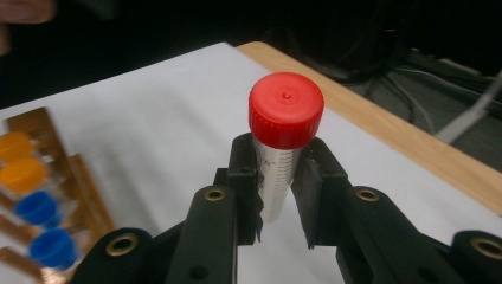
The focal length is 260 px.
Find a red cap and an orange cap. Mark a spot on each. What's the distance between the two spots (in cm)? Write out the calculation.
Red cap: at (287, 102), depth ≈ 5.9 cm
Orange cap: at (23, 174), depth ≈ 14.8 cm
Difference in the image plane ≈ 14.2 cm
Depth difference = 14.8 - 5.9 = 8.9 cm
Straight-line distance = √(difference in the image plane² + depth difference²) = √(14.2² + 8.9²) = 16.8 cm
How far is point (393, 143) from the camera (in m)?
0.377
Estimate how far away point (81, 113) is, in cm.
38.6
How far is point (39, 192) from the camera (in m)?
0.145
